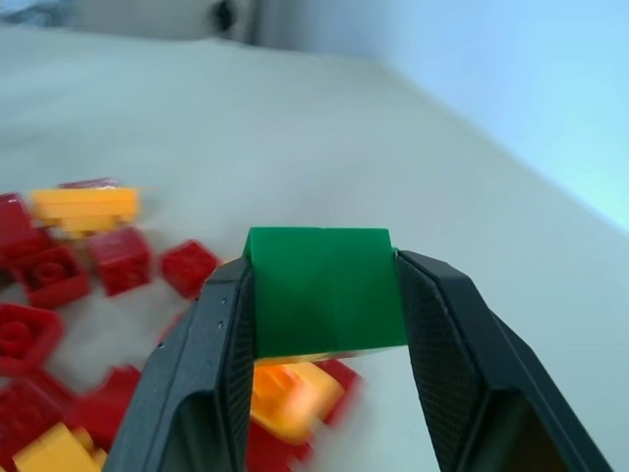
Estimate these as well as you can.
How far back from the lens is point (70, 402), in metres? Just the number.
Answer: 0.161
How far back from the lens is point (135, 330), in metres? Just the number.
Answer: 0.217
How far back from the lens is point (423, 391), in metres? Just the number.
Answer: 0.083
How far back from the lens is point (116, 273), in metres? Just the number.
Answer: 0.220
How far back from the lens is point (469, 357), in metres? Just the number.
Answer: 0.062
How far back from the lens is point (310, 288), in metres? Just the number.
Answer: 0.094
